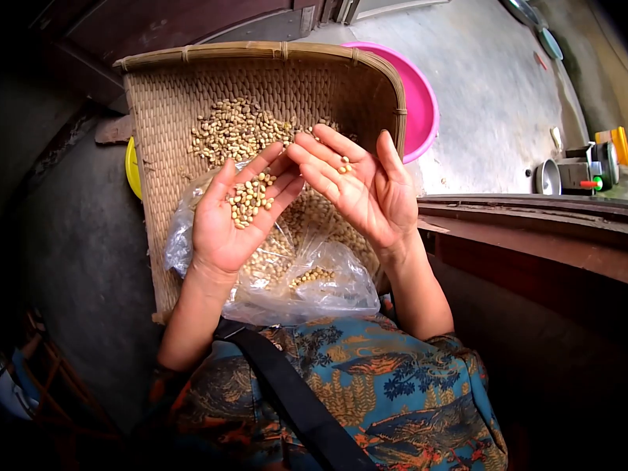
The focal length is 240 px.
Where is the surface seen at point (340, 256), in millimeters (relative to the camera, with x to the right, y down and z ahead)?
(32, 26, 296)

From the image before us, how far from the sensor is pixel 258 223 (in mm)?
259

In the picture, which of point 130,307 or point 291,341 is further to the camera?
point 130,307

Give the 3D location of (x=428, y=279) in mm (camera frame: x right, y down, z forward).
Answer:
(147, 56, 283)

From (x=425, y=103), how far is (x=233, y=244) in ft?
2.04

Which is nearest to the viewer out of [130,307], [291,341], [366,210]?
[291,341]

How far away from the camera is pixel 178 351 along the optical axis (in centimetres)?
25.1

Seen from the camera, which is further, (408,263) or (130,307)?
(130,307)

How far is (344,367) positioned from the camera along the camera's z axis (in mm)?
191

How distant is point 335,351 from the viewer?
202 mm

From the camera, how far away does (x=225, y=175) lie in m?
0.24

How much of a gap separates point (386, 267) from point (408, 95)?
56.3cm

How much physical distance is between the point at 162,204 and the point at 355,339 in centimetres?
34.6

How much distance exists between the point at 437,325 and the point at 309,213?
0.25 metres

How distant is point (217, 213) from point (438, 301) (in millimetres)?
300

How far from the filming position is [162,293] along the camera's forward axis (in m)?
0.36

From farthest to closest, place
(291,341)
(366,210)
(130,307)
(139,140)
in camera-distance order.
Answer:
1. (130,307)
2. (139,140)
3. (366,210)
4. (291,341)

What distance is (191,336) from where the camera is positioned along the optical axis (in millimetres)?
254

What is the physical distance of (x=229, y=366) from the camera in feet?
0.62

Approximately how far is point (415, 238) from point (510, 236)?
216mm

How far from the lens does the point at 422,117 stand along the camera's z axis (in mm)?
574

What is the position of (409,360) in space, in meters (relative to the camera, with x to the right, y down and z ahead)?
(0.087, 0.112, 0.185)

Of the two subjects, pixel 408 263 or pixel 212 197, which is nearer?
pixel 212 197
